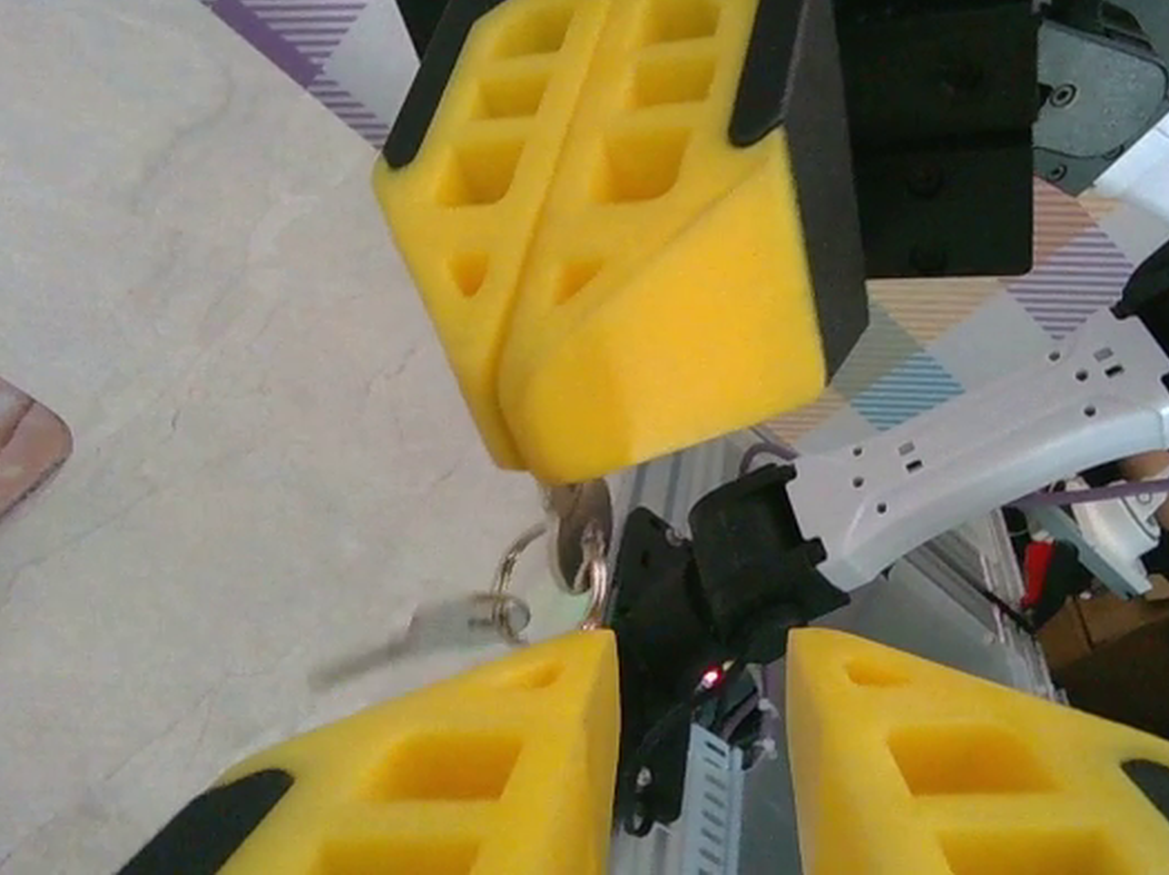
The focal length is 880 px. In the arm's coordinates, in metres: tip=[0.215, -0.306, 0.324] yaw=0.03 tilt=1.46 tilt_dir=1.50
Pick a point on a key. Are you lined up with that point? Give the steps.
Key: pixel (457, 620)
Going straight down, the gripper lands: below the picture
Gap right in the picture ≈ 0.106 m
Gap up in the picture ≈ 0.236 m
Picture right, in the arm's axes = (cos(yaw), sin(yaw)) = (cos(0.03), sin(0.03)) = (1.000, 0.030)
Picture up, in the arm's axes = (-sin(yaw), cos(yaw)) = (-0.030, 1.000)
Move = gap right · picture right + gap up · picture up = 0.106 · (1.000, 0.030) + 0.236 · (-0.030, 1.000) = (0.099, 0.239) m
Goal = tip + move = (0.215, -0.306) + (0.099, 0.239) = (0.314, -0.067) m
Distance to move = √(0.099² + 0.239²) = 0.259 m
Lined up (within 0.02 m)? 0.259 ≥ 0.02, so no
